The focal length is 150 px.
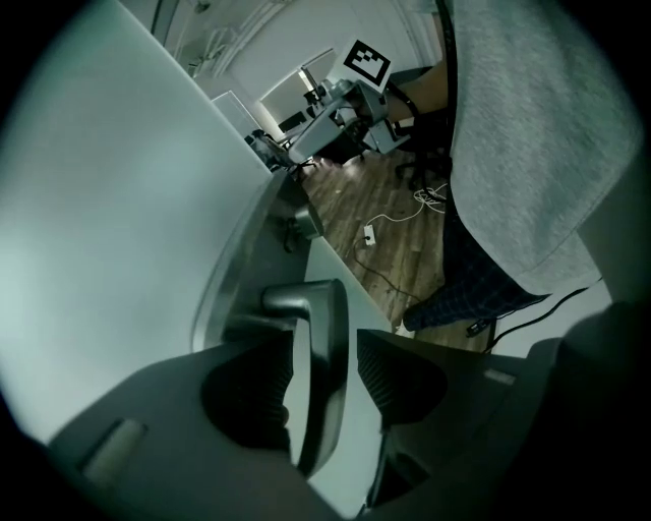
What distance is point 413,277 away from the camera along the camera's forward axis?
0.93 metres

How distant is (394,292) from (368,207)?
0.87m

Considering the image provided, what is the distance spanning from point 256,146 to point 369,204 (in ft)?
7.06

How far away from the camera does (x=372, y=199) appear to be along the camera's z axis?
4.736ft

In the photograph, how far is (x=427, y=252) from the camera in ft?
3.13

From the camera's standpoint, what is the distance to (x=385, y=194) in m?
1.40

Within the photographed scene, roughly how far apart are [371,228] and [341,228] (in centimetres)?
32.0

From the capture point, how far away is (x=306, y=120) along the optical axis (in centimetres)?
222.5

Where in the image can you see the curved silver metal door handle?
(317,357)

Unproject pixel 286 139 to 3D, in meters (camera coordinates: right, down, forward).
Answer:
(-0.723, -2.163, 2.364)

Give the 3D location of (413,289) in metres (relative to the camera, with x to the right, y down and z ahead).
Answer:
(0.569, 0.212, 0.896)

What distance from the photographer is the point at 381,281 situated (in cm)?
102.5

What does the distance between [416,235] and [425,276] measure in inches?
13.15

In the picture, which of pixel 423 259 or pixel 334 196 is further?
pixel 334 196

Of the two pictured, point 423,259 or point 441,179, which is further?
point 441,179

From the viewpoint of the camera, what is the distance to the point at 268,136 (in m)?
2.03

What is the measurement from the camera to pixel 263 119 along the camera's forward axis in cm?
248.3

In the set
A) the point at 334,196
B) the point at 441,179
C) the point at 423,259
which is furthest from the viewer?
the point at 334,196
